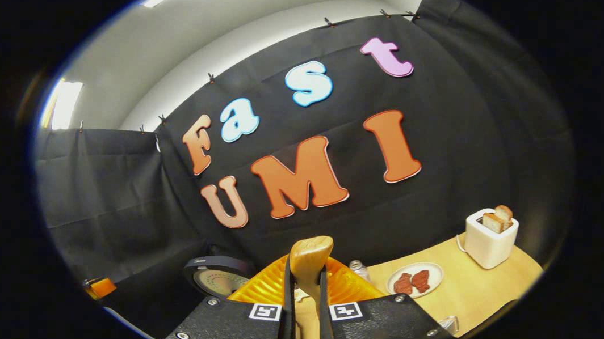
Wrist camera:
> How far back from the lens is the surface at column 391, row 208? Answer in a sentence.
The surface at column 391, row 208 has a depth from the camera of 63.2 centimeters.
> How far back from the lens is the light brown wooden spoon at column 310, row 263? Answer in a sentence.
The light brown wooden spoon at column 310, row 263 has a depth from the camera of 10.3 centimeters.
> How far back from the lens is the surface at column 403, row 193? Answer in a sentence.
The surface at column 403, row 193 has a depth from the camera of 61.6 centimeters.
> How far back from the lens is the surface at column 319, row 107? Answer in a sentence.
The surface at column 319, row 107 has a depth from the camera of 67.7 centimeters.
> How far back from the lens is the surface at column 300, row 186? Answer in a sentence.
The surface at column 300, row 186 has a depth from the camera of 71.8 centimeters.
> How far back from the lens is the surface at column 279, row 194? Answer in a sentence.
The surface at column 279, row 194 has a depth from the camera of 74.5 centimeters.
